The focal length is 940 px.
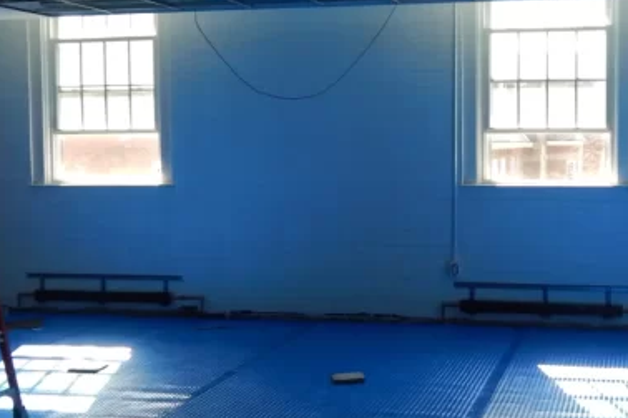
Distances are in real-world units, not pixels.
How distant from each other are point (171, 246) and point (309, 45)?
2.24m

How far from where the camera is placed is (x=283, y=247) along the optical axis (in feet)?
27.9

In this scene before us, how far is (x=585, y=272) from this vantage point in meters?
7.62

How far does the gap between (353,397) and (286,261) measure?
2.76 metres

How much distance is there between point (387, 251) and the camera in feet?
26.9

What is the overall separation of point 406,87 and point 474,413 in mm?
3433

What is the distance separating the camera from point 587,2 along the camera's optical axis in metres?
7.55

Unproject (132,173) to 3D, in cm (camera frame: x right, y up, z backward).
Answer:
(-168, 34, -904)

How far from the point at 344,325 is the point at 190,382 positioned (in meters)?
2.04

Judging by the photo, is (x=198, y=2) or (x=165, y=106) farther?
(x=165, y=106)

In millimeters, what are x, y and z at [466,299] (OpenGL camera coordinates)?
(1311, -776, -7971)

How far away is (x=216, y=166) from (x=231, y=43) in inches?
43.7

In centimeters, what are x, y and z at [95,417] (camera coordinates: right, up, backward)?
(-126, -122, -569)

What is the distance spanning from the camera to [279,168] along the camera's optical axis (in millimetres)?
8435

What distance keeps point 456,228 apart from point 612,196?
1.34 metres

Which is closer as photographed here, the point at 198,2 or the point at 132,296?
the point at 198,2

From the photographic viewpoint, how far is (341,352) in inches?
281

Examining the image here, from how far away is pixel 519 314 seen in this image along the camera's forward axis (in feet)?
25.6

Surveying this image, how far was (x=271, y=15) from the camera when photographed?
27.5 ft

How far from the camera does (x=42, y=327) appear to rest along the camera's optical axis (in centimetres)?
837

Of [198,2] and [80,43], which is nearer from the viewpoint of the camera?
[198,2]
